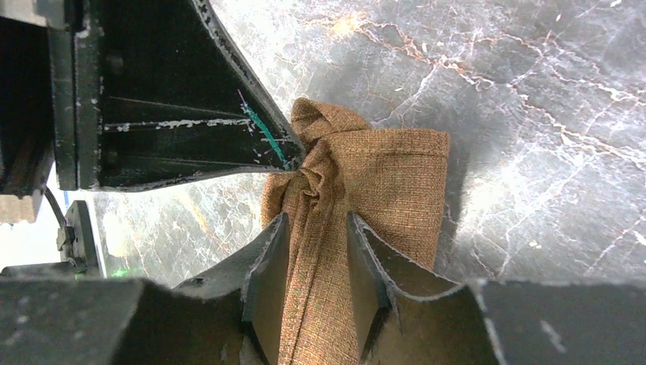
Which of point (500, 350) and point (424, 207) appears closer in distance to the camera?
point (500, 350)

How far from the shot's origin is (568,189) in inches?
4.57

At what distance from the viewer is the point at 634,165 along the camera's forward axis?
106 millimetres

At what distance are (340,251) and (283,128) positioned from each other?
6.4 centimetres

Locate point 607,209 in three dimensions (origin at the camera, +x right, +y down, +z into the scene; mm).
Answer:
(96, 9, 110)

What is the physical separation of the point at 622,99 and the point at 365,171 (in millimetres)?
91

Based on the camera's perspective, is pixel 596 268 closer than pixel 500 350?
No

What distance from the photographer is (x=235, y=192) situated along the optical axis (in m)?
0.226

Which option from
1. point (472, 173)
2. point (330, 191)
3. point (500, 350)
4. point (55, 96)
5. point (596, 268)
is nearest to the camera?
point (500, 350)

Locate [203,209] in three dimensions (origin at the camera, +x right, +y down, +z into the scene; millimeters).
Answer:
(-89, 19, 246)

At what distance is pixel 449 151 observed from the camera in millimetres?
142

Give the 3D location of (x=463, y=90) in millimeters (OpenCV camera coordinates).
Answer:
(61, -40, 141)

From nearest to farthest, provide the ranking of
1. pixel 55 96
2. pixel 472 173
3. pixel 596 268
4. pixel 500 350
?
pixel 500 350 < pixel 55 96 < pixel 596 268 < pixel 472 173

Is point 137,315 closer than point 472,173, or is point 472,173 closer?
point 137,315

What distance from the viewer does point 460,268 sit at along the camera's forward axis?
13.6 centimetres

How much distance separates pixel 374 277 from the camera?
78 mm

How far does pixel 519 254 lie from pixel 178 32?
13.7 cm

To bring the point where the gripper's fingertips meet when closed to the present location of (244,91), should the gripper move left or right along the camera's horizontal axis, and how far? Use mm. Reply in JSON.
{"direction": "left", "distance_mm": 25}

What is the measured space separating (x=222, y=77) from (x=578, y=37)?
5.00 inches

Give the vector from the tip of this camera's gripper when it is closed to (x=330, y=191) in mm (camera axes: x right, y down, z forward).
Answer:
(6, -13, 9)

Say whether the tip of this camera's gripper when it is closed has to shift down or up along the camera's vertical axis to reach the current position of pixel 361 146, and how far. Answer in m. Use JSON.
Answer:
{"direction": "up", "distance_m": 0.032}

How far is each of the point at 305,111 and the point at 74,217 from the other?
369mm

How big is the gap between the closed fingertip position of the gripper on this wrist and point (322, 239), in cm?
1.6

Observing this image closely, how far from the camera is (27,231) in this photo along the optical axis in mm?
517

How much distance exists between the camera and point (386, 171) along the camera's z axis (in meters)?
0.136

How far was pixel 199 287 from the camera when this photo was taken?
6.9 cm

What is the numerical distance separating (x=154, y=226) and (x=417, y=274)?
26.8cm
